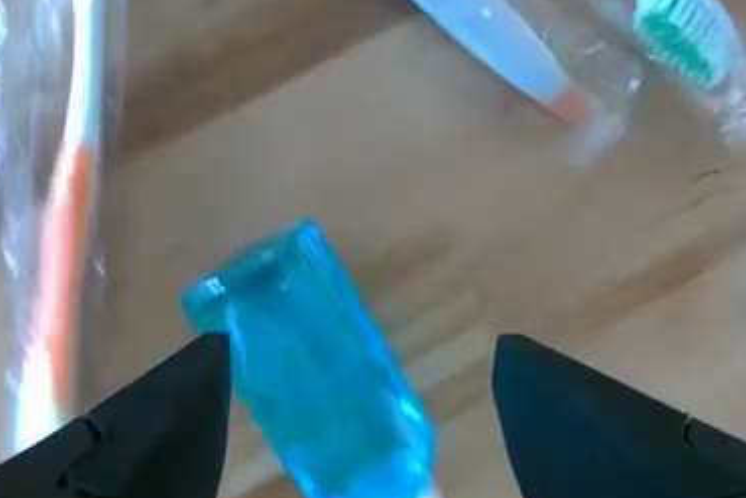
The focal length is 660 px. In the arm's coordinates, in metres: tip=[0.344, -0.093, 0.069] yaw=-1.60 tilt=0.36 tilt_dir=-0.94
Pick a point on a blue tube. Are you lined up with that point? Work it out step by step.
Blue tube: pixel (325, 400)
Going straight down, the gripper lands at: (292, 311)
Gap right in the image ≈ 0.008 m
Gap up in the image ≈ -0.021 m
Image right, in the arm's axes = (cos(yaw), sin(yaw)) = (cos(-1.60), sin(-1.60)) = (-0.029, -1.000)
Image up, in the arm's axes = (-sin(yaw), cos(yaw)) = (1.000, -0.029)
Move = gap right * image right + gap up * image up = 0.008 * (-0.029, -1.000) + (-0.021) * (1.000, -0.029) = (-0.021, -0.007) m
Target = tip + move = (0.344, -0.093) + (-0.021, -0.007) = (0.323, -0.100) m
Length of the move = sqrt((-0.021)^2 + (-0.007)^2) = 0.022 m
Lined up (within 0.02 m)? 0.022 >= 0.02, so no
